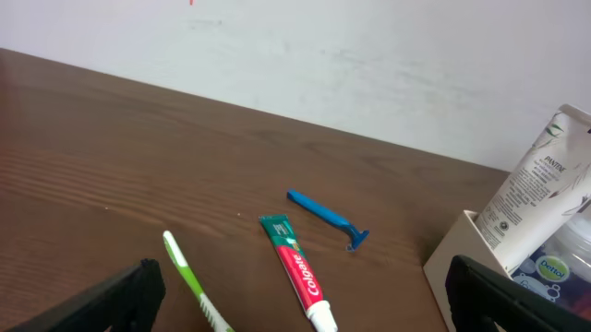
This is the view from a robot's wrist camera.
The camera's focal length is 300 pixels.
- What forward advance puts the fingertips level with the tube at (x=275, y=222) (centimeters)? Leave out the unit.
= 20.2
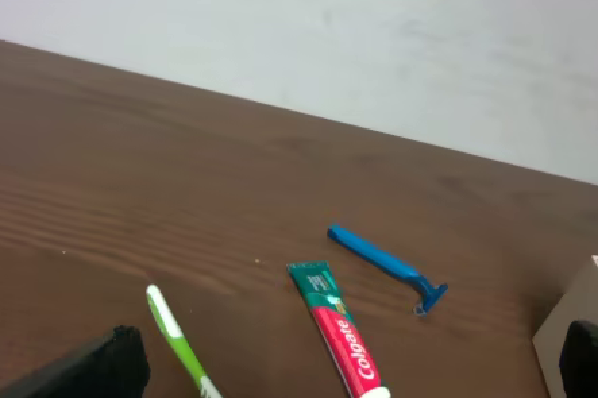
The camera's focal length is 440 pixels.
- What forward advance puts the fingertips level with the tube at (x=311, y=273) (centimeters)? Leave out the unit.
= 20.2
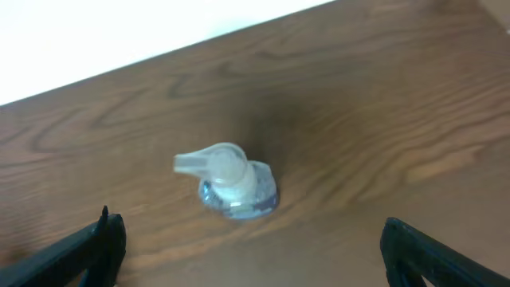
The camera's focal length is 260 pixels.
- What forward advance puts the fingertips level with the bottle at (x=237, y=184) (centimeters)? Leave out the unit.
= 11.1
